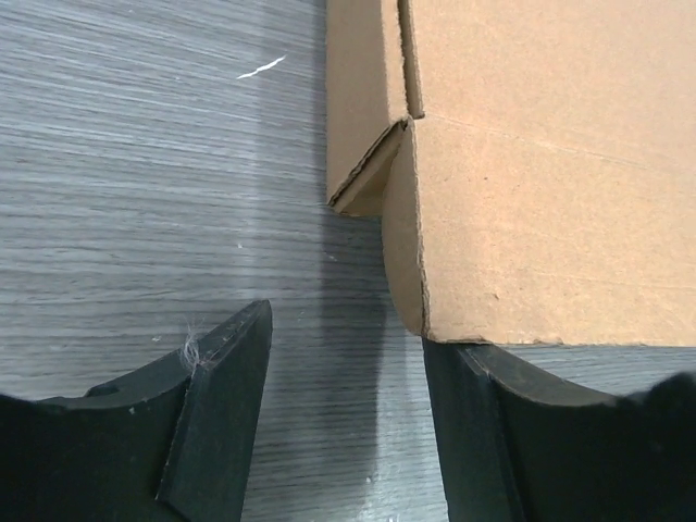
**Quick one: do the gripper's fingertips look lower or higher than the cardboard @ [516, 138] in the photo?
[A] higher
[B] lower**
[B] lower

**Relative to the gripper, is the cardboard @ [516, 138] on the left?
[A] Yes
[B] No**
[B] No

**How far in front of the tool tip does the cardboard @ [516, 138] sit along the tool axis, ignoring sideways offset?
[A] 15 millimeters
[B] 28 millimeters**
[B] 28 millimeters

